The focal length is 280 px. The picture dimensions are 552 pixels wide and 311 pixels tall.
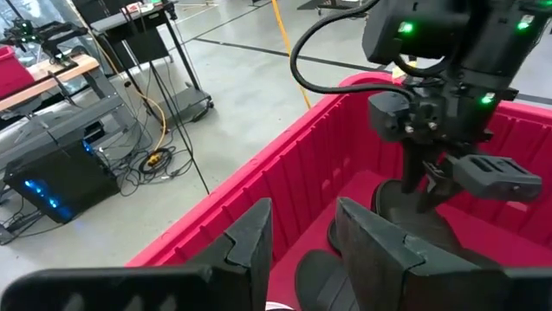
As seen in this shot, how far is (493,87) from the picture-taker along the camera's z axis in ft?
0.754

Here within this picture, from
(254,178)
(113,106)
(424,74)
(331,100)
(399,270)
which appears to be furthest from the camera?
(113,106)

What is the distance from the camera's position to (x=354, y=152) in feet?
1.688

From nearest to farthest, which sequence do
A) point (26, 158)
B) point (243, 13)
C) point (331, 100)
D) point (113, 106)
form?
point (331, 100)
point (26, 158)
point (113, 106)
point (243, 13)

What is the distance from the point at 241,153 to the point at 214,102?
0.987 m

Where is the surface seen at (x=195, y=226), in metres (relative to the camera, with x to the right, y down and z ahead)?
(-0.084, 0.074, 0.292)

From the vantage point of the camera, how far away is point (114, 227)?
1923mm

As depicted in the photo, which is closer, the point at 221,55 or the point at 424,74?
the point at 424,74

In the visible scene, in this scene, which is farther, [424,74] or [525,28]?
[424,74]

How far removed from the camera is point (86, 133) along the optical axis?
2190mm

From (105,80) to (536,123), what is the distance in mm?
2602

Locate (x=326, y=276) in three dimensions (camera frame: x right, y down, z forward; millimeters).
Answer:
(68, 164, 376)

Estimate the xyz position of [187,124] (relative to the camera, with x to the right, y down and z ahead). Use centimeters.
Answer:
(-86.1, -30.3, 274.5)

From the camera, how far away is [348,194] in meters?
0.512

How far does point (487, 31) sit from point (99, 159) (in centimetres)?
240.4

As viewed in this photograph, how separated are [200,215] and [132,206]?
202.1cm

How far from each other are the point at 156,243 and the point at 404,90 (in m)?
0.282

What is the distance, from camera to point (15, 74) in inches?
72.42

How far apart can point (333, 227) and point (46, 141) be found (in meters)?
2.256

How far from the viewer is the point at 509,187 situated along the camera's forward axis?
0.201 m

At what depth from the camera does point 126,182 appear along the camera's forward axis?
227.5 cm

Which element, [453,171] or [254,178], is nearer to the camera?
[453,171]

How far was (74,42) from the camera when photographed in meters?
2.328
